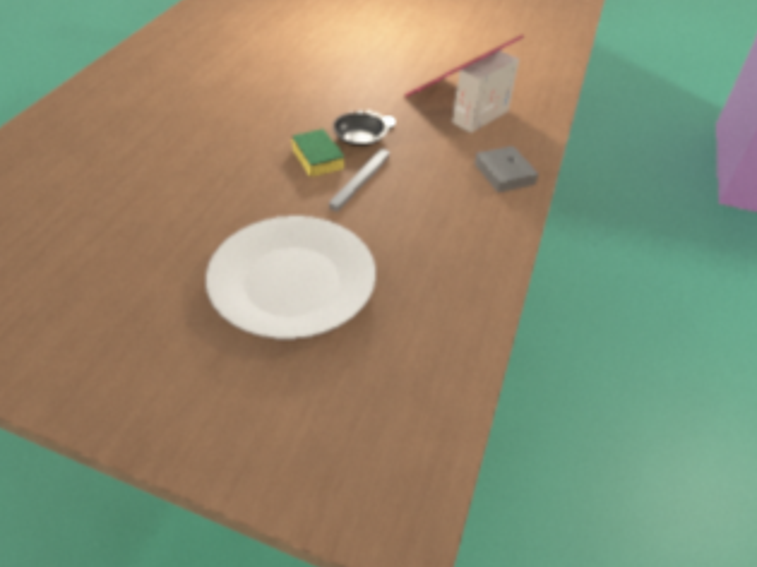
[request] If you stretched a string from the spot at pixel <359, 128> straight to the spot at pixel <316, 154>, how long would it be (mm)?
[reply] 142 mm
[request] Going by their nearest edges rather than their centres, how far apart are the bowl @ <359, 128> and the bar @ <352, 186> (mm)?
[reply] 18 mm
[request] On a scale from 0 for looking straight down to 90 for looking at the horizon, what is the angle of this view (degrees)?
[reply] 44 degrees
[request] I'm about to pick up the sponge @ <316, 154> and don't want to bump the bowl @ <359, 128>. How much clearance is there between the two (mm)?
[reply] 13 mm
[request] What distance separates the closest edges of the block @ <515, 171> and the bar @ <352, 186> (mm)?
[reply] 147 mm
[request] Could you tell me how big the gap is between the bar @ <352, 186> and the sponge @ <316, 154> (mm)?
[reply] 36 mm
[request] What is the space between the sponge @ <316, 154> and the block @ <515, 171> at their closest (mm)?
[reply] 226 mm
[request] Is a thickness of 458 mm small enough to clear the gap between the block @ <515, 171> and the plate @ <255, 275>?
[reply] No
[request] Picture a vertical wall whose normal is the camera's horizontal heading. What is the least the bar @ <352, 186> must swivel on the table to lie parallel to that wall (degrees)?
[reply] 61 degrees
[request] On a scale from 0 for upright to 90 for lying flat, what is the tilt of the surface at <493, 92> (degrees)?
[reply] 0 degrees
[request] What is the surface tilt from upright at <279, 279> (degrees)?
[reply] 90 degrees
